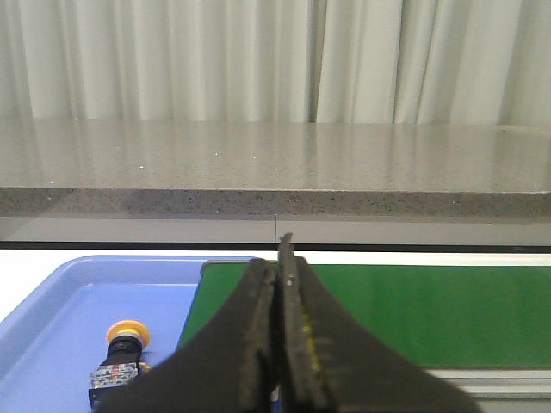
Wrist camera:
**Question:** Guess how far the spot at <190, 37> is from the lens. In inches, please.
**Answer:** approximately 41.0 in

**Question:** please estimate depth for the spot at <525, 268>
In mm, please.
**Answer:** approximately 434 mm

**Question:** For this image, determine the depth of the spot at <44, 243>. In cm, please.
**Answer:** approximately 62.6 cm

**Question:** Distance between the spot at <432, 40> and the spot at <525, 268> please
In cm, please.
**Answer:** approximately 76.2 cm

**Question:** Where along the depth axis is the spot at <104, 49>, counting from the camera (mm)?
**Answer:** approximately 1060 mm

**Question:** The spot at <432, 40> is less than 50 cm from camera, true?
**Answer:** no

